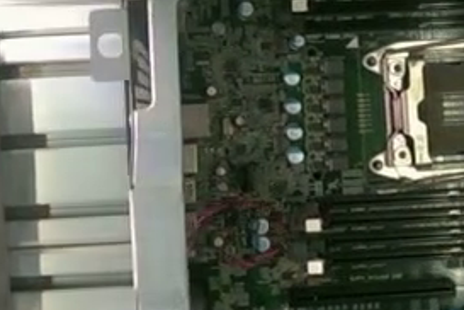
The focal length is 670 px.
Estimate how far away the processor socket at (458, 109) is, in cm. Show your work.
Actual size ≈ 7.3 cm
Endpoints: (455, 39), (462, 174)
Size in the image = √((462 - 455)² + (174 - 39)²) = 135 px
Depth = focal length · actual size / size in the image = 670 · 7.3 / 135 = 36.2 cm
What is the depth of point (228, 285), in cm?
36.1
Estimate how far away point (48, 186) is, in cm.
37.7
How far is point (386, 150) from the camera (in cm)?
36.2
